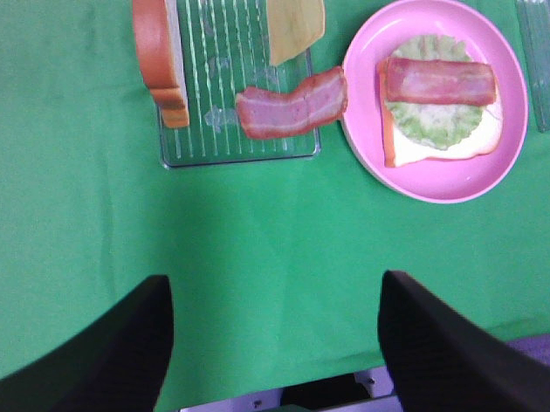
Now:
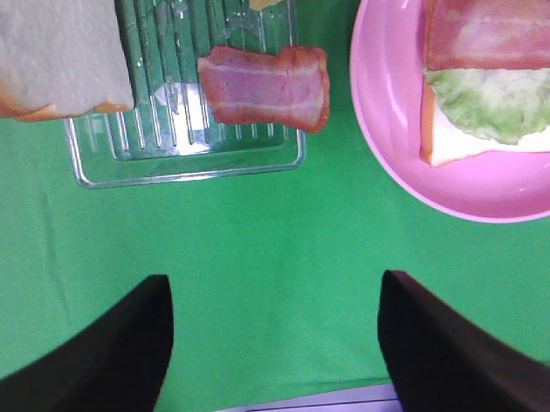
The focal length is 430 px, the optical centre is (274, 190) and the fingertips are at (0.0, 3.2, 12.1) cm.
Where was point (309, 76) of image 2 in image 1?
[328, 88]
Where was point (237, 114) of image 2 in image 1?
[262, 132]
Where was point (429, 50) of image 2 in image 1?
[387, 89]
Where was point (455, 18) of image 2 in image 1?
[400, 72]
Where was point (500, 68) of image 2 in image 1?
[428, 103]
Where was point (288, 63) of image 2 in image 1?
[307, 88]
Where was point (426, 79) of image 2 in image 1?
[387, 108]
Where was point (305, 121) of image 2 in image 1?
[326, 117]
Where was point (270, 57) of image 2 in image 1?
[284, 95]
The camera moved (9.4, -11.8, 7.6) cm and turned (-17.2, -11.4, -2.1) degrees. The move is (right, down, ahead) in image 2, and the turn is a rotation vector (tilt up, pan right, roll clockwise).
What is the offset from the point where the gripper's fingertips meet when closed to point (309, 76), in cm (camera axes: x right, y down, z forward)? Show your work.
Match in image 1: (328, 88)
Lens distortion: small
With the camera's turn undone = (328, 88) rotated by (17.2, 11.4, 2.1) degrees = (440, -70)
Parallax in y = -70 - 76 = -146 px
Pixels from centre = -70 - 190 = -260 px
Depth = (focal length * move down - pixels from centre * move ahead) / parallax = (430 * (-11.8) - (-260) * 7.6) / (-146) = (-5074 - (-1976)) / (-146) = -3098 / (-146) = 21.2 cm
Right of the camera = (x - centre x) * depth / focal length = (309 - 274) * 21.2 / 430 = 1.7 cm
Down from the camera = (y - centre y) * depth / focal length = (76 - 190) * 21.2 / 430 = -5.6 cm
From the fingertips = (right, down, depth) - fingertips = (1.7, -5.6, 21.2) - (0.0, 3.2, 12.1) = (1.7, -8.8, 9.1) cm
Would closing now pinch that exact spot? no
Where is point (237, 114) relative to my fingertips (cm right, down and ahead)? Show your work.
Match in image 1: (262, 132)
Lens distortion: small
With the camera's turn undone = (262, 132) rotated by (17.2, 11.4, 2.1) degrees = (357, -11)
Parallax in y = -11 - 114 = -125 px
Pixels from centre = -11 - 190 = -201 px
Depth = (focal length * move down - pixels from centre * move ahead) / parallax = (430 * (-11.8) - (-201) * 7.6) / (-125) = (-5074 - (-1527.6)) / (-125) = -3546.4 / (-125) = 28.4 cm
Right of the camera = (x - centre x) * depth / focal length = (237 - 274) * 28.4 / 430 = -2.4 cm
Down from the camera = (y - centre y) * depth / focal length = (114 - 190) * 28.4 / 430 = -5.0 cm
From the fingertips = (right, down, depth) - fingertips = (-2.4, -5.0, 28.4) - (0.0, 3.2, 12.1) = (-2.4, -8.2, 16.3) cm
Would closing now pinch that exact spot? no
